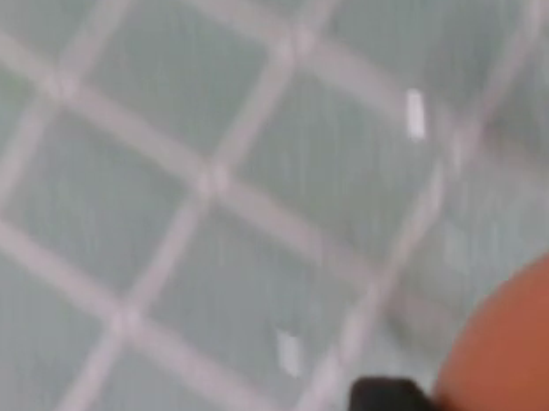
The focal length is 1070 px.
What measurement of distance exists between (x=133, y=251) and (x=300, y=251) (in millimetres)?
42

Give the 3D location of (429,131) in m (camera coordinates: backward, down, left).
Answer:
(-0.265, -0.018, -0.038)

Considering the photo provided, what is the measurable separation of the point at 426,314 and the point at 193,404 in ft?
0.192

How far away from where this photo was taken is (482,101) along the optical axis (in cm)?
26.5

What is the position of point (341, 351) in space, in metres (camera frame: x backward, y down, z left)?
(-0.253, 0.034, -0.016)

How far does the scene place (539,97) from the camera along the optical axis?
0.864ft

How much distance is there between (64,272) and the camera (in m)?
0.265

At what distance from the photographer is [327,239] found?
0.854ft

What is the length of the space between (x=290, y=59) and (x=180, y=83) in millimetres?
29

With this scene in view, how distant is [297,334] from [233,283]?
2.0 cm

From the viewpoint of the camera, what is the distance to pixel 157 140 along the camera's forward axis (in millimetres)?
273

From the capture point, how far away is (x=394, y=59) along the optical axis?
10.66 inches

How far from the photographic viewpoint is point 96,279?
0.865 feet

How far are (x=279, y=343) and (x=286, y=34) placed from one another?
0.080 meters

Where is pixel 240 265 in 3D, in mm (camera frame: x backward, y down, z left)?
(-260, 15, 8)

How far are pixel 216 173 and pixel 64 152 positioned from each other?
4.1 centimetres

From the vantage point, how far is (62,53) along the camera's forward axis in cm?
28.1

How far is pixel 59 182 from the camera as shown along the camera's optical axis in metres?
0.272
